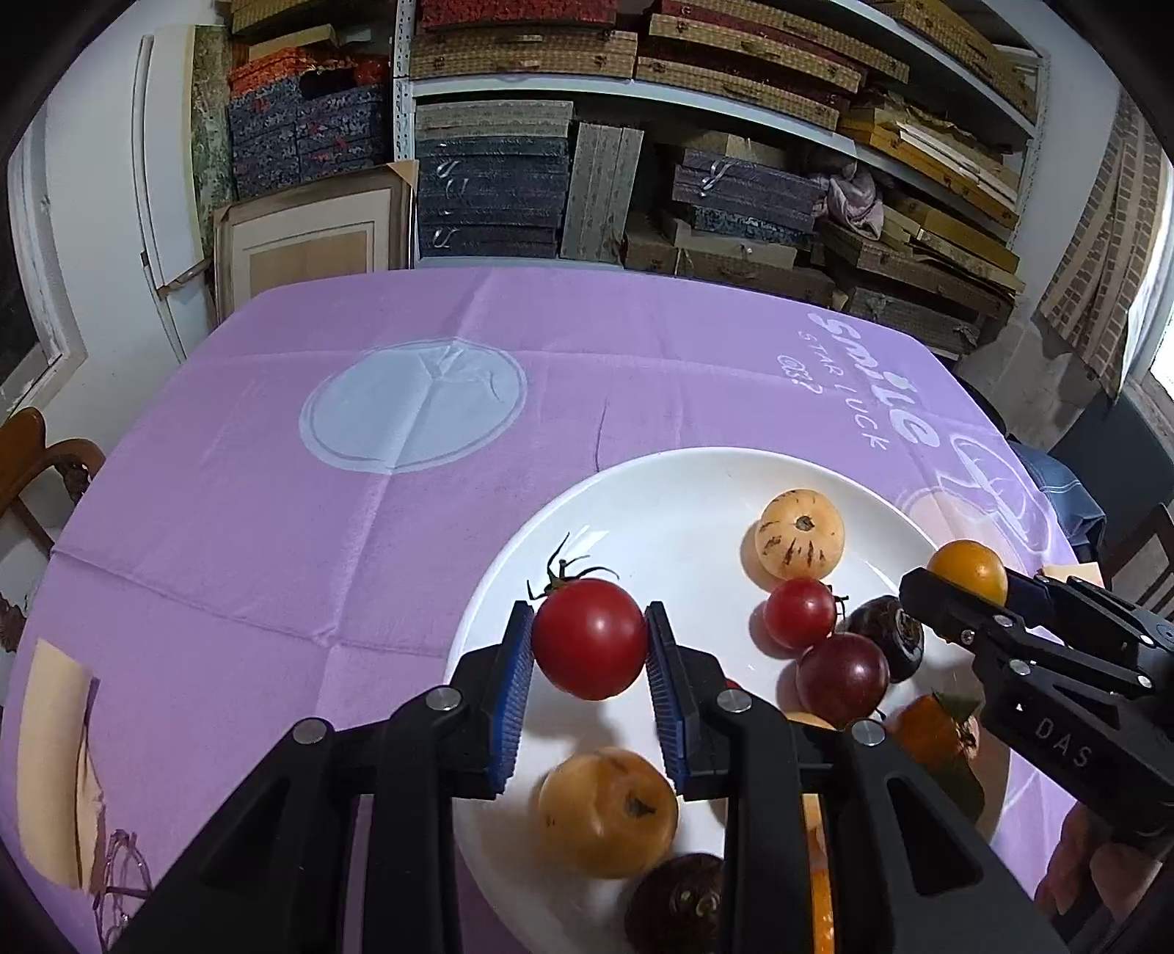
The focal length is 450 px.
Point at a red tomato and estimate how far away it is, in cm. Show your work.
Location: (589, 637)
Edges: (544, 672), (638, 606)
Span in pixels = √((638 - 544)² + (672 - 606)²) = 115 px
Actual span ≈ 2.8 cm
Depth = focal length × actual span / span in pixels = 450 × 2.8 / 115 = 11.0 cm
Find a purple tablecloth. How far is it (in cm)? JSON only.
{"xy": [367, 529], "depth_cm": 21.6}
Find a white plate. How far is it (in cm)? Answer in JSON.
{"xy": [661, 507], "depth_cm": 21.0}
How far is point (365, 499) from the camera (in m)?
0.229
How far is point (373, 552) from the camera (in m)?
0.208
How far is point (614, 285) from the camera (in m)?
0.452
